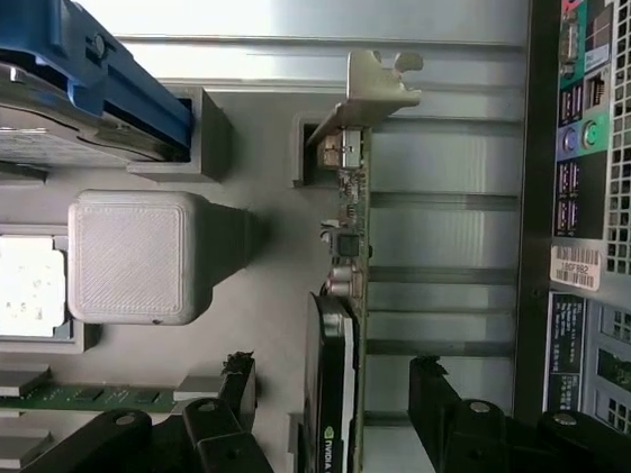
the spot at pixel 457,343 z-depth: 24.2 cm
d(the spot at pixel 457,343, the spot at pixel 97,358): 19.5 cm
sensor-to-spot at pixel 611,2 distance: 18.1 cm
